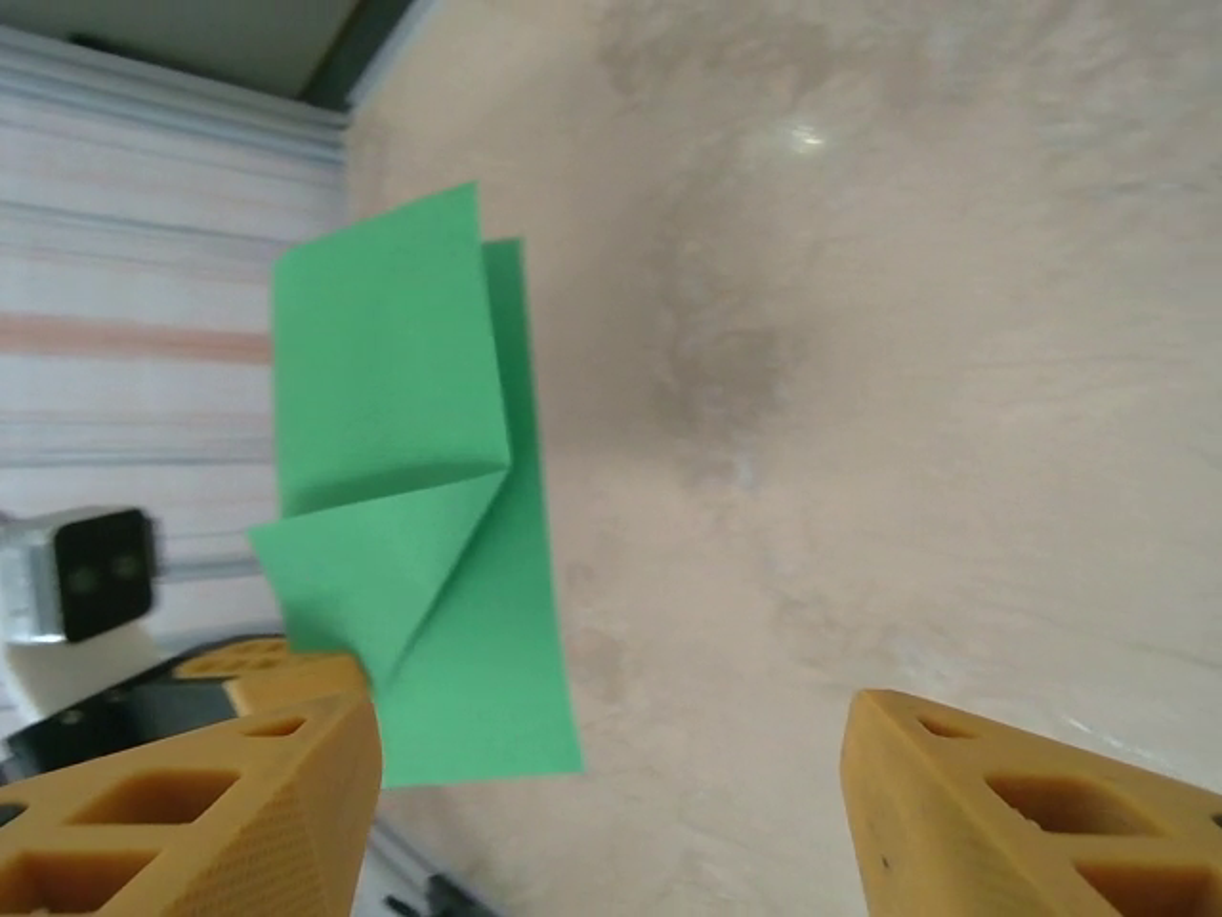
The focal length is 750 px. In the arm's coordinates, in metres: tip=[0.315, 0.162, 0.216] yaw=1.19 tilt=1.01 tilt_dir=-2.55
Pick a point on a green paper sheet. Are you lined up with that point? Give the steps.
Green paper sheet: at (405, 558)
Where the gripper would land if lowered vertically: (1177, 583)
Gap right in the picture ≈ -0.155 m
Gap up in the picture ≈ 0.005 m
Picture right, in the arm's axes = (cos(yaw), sin(yaw)) = (cos(1.19), sin(1.19)) = (0.372, 0.928)
Picture up, in the arm's axes = (-sin(yaw), cos(yaw)) = (-0.928, 0.372)
Move = gap right · picture right + gap up · picture up = -0.155 · (0.372, 0.928) + 0.005 · (-0.928, 0.372) = (-0.062, -0.142) m
Goal = tip + move = (0.315, 0.162) + (-0.062, -0.142) = (0.253, 0.020) m
Distance to move = √((-0.062)² + (-0.142)²) = 0.155 m
Lined up (within 0.02 m)? 0.155 ≥ 0.02, so no
